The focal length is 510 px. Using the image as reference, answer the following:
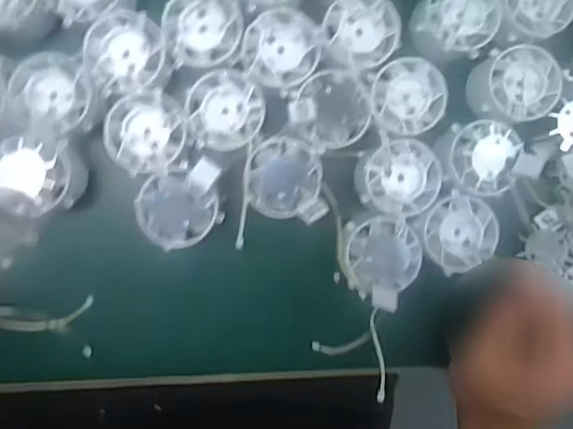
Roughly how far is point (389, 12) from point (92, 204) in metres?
0.237

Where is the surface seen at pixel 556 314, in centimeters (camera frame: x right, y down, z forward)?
(15.8, 5.8, 30.5)

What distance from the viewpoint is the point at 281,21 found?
32.1 centimetres

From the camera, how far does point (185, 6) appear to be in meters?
0.313

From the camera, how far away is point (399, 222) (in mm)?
337

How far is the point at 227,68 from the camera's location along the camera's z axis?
322 mm

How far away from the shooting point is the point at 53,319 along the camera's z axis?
33.9cm

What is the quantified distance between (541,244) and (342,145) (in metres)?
0.162

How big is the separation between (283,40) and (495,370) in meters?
0.244

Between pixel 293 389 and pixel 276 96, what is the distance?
0.950 feet

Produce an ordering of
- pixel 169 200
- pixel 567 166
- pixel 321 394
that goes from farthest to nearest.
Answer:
pixel 321 394 > pixel 567 166 > pixel 169 200

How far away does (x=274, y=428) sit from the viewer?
488 mm

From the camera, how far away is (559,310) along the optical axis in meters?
0.304

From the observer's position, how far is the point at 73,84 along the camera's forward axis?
0.312 m

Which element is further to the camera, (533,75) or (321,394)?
(321,394)

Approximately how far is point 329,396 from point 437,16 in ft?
1.121

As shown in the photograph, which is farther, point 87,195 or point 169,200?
point 87,195

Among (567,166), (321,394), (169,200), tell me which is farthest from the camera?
(321,394)

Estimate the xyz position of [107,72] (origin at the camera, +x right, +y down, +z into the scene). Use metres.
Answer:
(-0.111, -0.089, 0.316)

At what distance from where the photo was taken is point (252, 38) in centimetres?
31.7

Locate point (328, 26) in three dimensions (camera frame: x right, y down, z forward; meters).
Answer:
(0.027, -0.121, 0.322)

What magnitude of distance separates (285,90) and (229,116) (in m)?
0.040

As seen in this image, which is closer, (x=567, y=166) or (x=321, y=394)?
(x=567, y=166)
